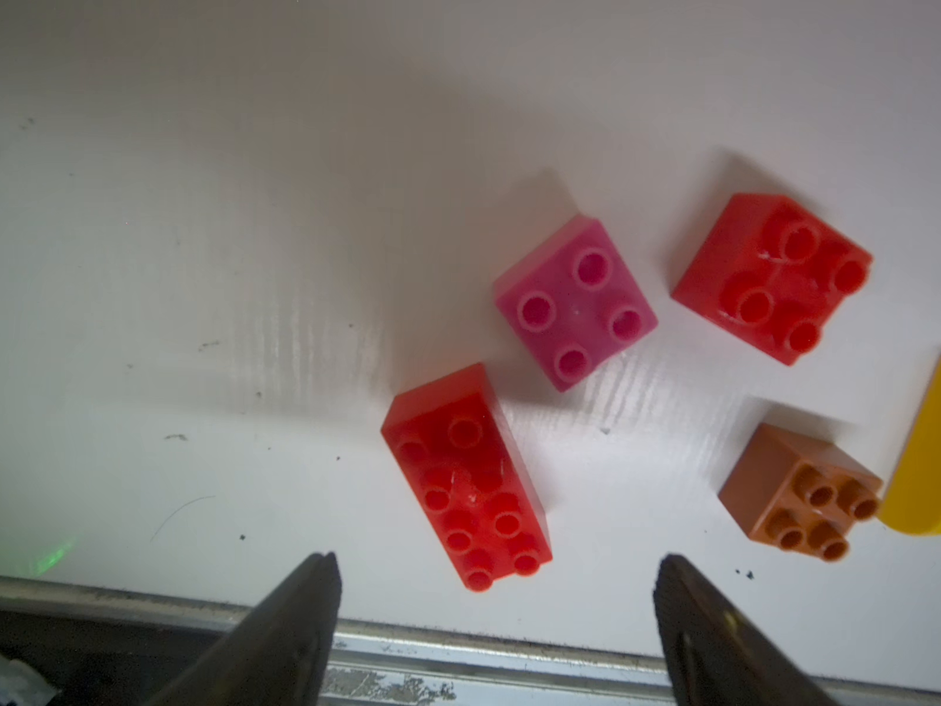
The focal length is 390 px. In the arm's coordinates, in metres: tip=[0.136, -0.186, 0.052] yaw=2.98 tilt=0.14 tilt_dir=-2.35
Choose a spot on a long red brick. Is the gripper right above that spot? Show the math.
Long red brick: pixel (465, 476)
Spot straight below the gripper: (490, 502)
Offset right in the image ≈ -0.007 m
Offset up in the image ≈ 0.008 m
Image right, in the arm's axes = (cos(yaw), sin(yaw)) = (cos(2.98), sin(2.98)) = (-0.987, 0.161)
Image up, in the arm's axes = (-sin(yaw), cos(yaw)) = (-0.161, -0.987)
Move = offset right × image right + offset up × image up = -0.007 × (-0.987, 0.161) + 0.008 × (-0.161, -0.987) = (0.006, -0.009) m
Target = tip + move = (0.136, -0.186) + (0.006, -0.009) = (0.142, -0.195) m
Length of the move = √(0.006² + (-0.009)²) = 0.011 m
Lined up (within 0.02 m)? 0.011 < 0.02, so yes
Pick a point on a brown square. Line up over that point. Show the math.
Brown square: pixel (801, 489)
Spot straight below the gripper: (490, 502)
Offset right in the image ≈ 0.095 m
Offset up in the image ≈ 0.001 m
Image right, in the arm's axes = (cos(yaw), sin(yaw)) = (cos(2.98), sin(2.98)) = (-0.987, 0.161)
Image up, in the arm's axes = (-sin(yaw), cos(yaw)) = (-0.161, -0.987)
Move = offset right × image right + offset up × image up = 0.095 × (-0.987, 0.161) + 0.001 × (-0.161, -0.987) = (-0.094, 0.014) m
Target = tip + move = (0.136, -0.186) + (-0.094, 0.014) = (0.042, -0.172) m
Length of the move = √((-0.094)² + 0.014²) = 0.095 m
Lined up before the move (within 0.02 m)? 0.095 ≥ 0.02, so no
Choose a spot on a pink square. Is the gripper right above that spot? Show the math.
Pink square: pixel (576, 303)
Spot straight below the gripper: (490, 502)
Offset right in the image ≈ 0.022 m
Offset up in the image ≈ 0.056 m
Image right, in the arm's axes = (cos(yaw), sin(yaw)) = (cos(2.98), sin(2.98)) = (-0.987, 0.161)
Image up, in the arm's axes = (-sin(yaw), cos(yaw)) = (-0.161, -0.987)
Move = offset right × image right + offset up × image up = 0.022 × (-0.987, 0.161) + 0.056 × (-0.161, -0.987) = (-0.031, -0.052) m
Target = tip + move = (0.136, -0.186) + (-0.031, -0.052) = (0.105, -0.238) m
Length of the move = √((-0.031)² + (-0.052)²) = 0.061 m
Lined up (within 0.02 m)? 0.061 ≥ 0.02, so no
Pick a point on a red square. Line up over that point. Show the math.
Red square: pixel (771, 275)
Spot straight below the gripper: (490, 502)
Offset right in the image ≈ 0.070 m
Offset up in the image ≈ 0.063 m
Image right, in the arm's axes = (cos(yaw), sin(yaw)) = (cos(2.98), sin(2.98)) = (-0.987, 0.161)
Image up, in the arm's axes = (-sin(yaw), cos(yaw)) = (-0.161, -0.987)
Move = offset right × image right + offset up × image up = 0.070 × (-0.987, 0.161) + 0.063 × (-0.161, -0.987) = (-0.079, -0.051) m
Target = tip + move = (0.136, -0.186) + (-0.079, -0.051) = (0.057, -0.237) m
Length of the move = √((-0.079)² + (-0.051)²) = 0.094 m
Lined up before the move (within 0.02 m)? 0.094 ≥ 0.02, so no
